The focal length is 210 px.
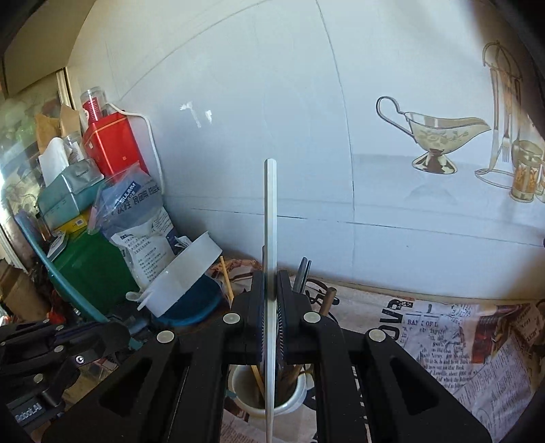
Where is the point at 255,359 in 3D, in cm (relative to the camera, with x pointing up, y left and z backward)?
(-4.8, 0.4, -6.5)

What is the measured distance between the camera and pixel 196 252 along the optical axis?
1.029 ft

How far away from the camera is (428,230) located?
208 millimetres

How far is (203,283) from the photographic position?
0.369 meters

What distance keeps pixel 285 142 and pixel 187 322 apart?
333mm

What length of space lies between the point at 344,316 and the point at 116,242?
0.401 metres

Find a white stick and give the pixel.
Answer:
[269,238]

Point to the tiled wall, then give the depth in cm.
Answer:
(272, 102), 21.3 cm

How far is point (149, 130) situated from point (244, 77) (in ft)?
0.781

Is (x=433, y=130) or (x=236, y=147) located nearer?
(x=433, y=130)

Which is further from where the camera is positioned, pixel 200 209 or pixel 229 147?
pixel 200 209

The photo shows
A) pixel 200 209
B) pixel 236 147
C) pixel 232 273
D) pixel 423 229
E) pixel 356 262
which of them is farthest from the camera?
pixel 200 209

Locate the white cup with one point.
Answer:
(291,404)

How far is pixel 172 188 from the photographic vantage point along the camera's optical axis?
41.3 centimetres

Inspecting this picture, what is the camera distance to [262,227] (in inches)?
13.94

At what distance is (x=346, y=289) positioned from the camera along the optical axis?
30.3 centimetres

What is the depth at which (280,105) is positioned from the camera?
0.211 metres

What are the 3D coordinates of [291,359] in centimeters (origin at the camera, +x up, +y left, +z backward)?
(-4.9, -0.9, -6.6)

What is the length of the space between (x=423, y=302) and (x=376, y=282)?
8.9cm

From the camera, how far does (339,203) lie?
255 millimetres
